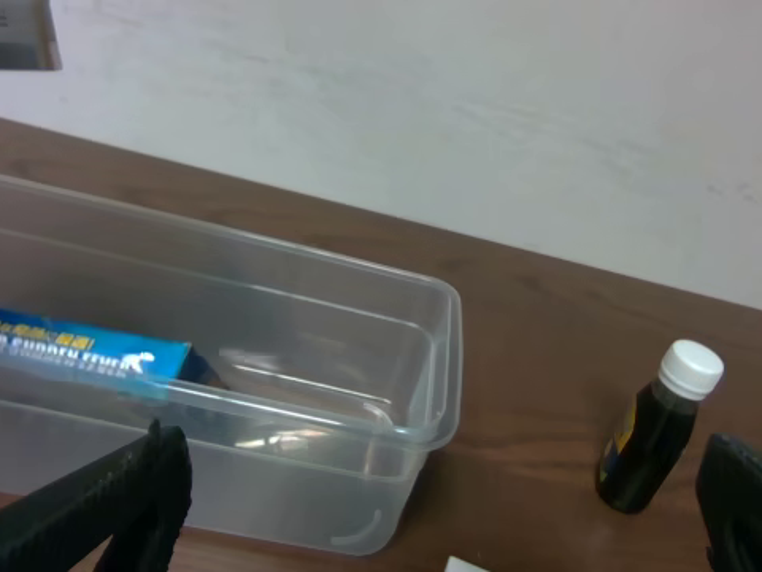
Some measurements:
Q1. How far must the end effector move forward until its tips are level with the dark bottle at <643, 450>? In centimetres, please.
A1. Approx. 16.0 cm.

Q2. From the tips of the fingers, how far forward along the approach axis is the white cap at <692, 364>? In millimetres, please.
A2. Approx. 164 mm.

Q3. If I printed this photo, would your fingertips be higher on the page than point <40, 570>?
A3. Yes.

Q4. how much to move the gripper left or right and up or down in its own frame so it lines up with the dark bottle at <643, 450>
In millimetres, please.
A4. Right 116 mm, then down 141 mm.

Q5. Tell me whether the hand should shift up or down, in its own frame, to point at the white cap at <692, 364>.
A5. Down.

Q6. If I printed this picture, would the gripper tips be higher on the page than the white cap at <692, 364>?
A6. No.

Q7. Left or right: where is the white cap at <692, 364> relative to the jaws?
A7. Right.

